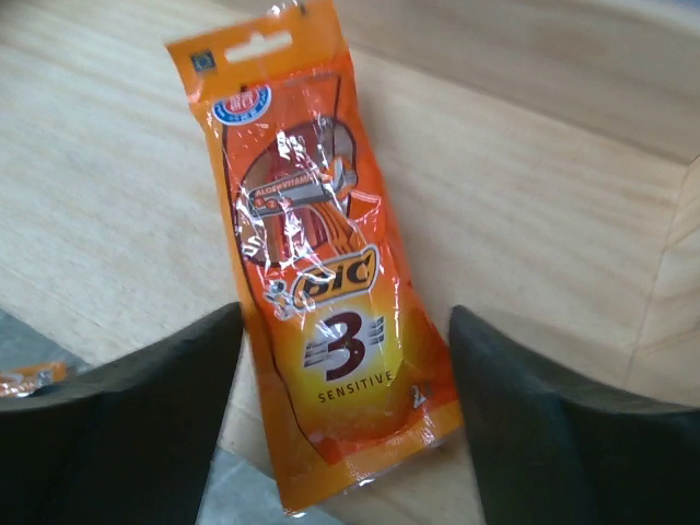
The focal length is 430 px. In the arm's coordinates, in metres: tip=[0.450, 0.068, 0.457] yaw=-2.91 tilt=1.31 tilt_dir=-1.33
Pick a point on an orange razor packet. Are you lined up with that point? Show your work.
Orange razor packet: pixel (353, 371)
Spot straight below the gripper: (342, 313)
Offset right in the image ≈ 0.004 m
Offset up in the image ≈ -0.022 m
Image right, in the arm's axes = (cos(yaw), sin(yaw)) = (cos(-2.91), sin(-2.91)) = (-0.973, -0.230)
Image up, in the arm's axes = (-sin(yaw), cos(yaw)) = (0.230, -0.973)
Move = offset right * image right + offset up * image up = 0.004 * (-0.973, -0.230) + (-0.022) * (0.230, -0.973) = (-0.009, 0.020) m
Goal = tip + move = (0.450, 0.068) + (-0.009, 0.020) = (0.441, 0.088) m
Distance to move = sqrt((-0.009)^2 + 0.020^2) = 0.022 m
Lined up (within 0.02 m)? 0.022 >= 0.02, so no
